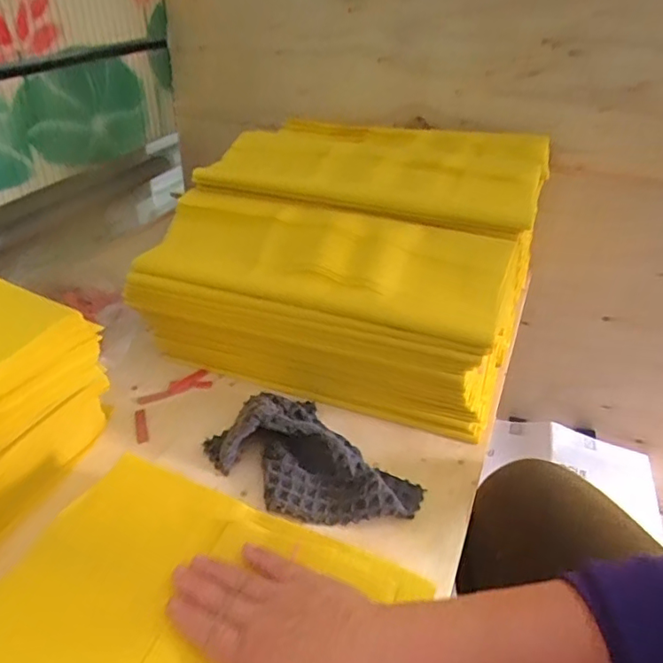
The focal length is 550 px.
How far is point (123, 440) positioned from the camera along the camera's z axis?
52.9 centimetres

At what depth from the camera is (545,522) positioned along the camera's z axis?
434 mm

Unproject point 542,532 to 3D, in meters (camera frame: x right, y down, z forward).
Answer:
(0.166, 0.159, 0.432)

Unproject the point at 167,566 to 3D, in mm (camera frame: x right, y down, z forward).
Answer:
(-117, 168, 391)

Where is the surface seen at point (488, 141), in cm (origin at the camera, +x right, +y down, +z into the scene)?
(20.0, -24.2, 69.7)

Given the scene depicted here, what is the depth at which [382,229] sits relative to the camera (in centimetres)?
53.6

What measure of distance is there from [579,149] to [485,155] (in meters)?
0.170

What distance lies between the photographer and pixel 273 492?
1.542 ft

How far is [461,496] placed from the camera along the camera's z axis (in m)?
0.486

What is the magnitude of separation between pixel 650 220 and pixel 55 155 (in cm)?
83.7

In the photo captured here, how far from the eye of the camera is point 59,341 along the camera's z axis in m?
0.446

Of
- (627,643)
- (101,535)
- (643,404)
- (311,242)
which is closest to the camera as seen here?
(627,643)

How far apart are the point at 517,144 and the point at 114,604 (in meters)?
0.670

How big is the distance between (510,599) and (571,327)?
0.642 meters

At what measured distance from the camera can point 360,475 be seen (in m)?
0.479

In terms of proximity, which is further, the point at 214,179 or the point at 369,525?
the point at 214,179

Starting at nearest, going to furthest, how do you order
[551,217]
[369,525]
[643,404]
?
[369,525] < [551,217] < [643,404]

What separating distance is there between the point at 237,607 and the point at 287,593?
0.107 ft

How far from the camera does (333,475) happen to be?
0.487 m

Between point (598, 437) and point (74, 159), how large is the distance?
0.956 m

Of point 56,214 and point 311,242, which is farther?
point 56,214

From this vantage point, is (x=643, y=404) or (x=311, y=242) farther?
(x=643, y=404)

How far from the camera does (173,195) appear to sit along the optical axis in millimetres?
1075
